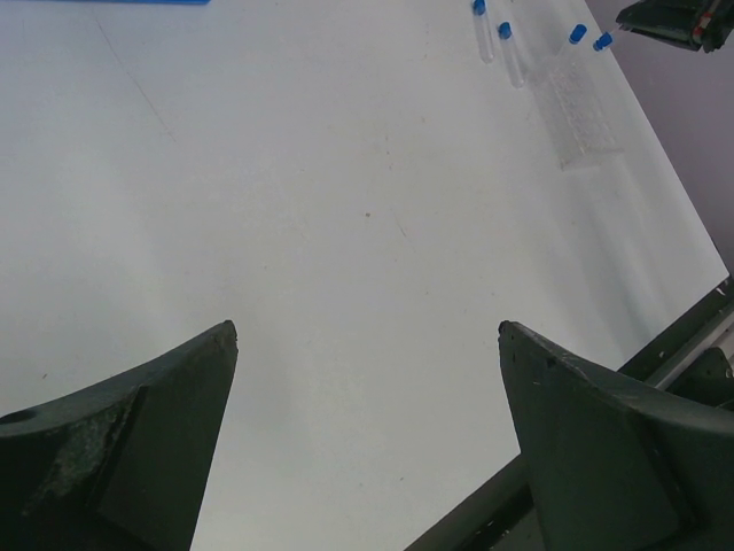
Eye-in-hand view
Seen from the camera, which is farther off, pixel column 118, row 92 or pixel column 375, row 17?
pixel column 375, row 17

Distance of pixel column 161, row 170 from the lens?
32.3 centimeters

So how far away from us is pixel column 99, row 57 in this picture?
32.6 centimeters

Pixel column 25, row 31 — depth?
30.9 centimeters

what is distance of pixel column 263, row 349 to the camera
32.2 centimeters

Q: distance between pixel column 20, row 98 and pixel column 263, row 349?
23.3 centimeters

